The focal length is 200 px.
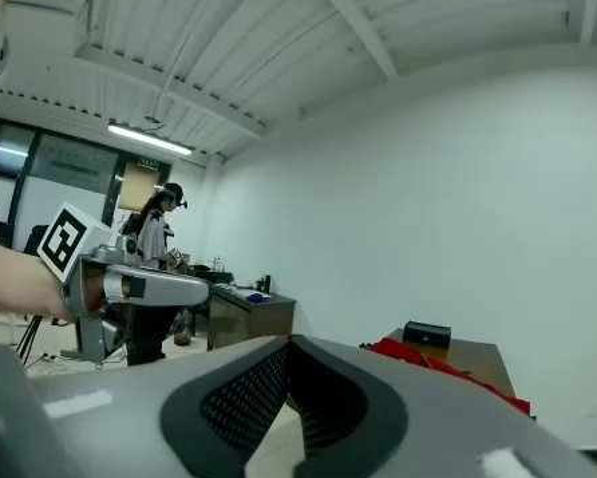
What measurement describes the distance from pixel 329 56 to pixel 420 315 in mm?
2207

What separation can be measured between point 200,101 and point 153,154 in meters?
2.101

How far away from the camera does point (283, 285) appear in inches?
79.49

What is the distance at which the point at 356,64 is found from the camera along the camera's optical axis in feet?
4.940

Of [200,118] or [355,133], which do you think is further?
[200,118]

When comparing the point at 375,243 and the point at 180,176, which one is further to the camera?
the point at 180,176

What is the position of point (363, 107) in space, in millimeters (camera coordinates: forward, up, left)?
(1629, 1201, -597)

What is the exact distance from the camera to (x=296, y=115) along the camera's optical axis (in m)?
2.281

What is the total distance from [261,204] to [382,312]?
1840mm

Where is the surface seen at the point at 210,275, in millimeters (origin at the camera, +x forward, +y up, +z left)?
(2547, -482, 1171)

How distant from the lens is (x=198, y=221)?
372.3 cm

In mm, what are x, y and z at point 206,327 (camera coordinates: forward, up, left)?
(2575, -1253, 1296)

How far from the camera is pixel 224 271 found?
9.539ft

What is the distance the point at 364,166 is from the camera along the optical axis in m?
1.556

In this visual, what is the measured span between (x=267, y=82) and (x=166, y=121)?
1.914 m

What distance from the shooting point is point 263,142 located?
273.6 centimetres

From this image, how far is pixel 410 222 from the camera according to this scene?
1.260m

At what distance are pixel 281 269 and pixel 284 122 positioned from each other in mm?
1884

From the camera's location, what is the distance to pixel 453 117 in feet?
3.558

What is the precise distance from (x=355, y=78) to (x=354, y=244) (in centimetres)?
164.5

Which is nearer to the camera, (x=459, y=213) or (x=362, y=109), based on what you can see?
(x=459, y=213)

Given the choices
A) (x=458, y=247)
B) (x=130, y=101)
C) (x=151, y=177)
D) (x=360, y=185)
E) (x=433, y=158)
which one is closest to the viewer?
(x=458, y=247)

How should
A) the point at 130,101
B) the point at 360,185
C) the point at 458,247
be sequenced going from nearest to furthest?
the point at 458,247 < the point at 360,185 < the point at 130,101
